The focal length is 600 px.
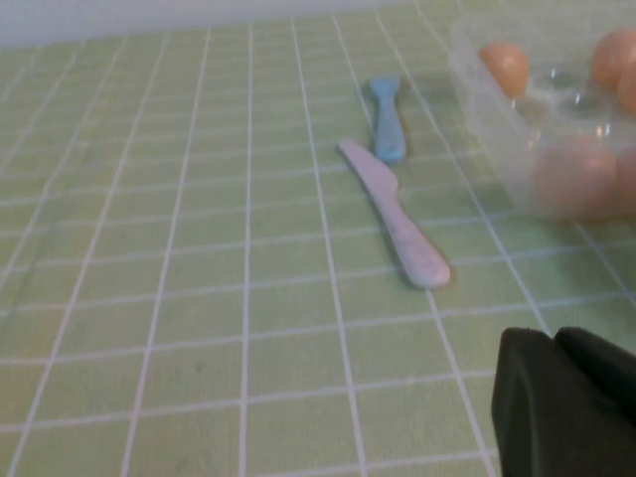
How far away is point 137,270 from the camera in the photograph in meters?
0.331

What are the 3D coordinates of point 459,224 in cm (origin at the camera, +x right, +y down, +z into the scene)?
(7.8, -1.1, 33.8)

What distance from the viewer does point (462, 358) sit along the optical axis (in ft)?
0.858

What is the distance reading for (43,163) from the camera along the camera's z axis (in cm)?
44.3

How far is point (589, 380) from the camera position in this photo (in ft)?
0.301

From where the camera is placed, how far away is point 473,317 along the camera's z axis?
0.919ft

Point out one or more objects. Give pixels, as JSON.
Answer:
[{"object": "egg box", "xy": [492, 119]}]

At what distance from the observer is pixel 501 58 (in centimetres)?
45.7

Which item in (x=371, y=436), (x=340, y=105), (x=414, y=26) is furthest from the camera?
(x=414, y=26)

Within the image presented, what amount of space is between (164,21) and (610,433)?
2.296ft

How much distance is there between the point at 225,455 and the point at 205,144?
0.265 metres

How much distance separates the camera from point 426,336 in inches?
10.76

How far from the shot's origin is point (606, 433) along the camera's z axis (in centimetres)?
7.5

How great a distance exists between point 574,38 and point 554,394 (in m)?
0.480

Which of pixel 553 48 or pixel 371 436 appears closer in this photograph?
pixel 371 436

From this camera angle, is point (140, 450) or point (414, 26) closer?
point (140, 450)

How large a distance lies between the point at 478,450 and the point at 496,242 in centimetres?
12.8

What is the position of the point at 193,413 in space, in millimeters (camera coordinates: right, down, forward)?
(-53, 70, 251)
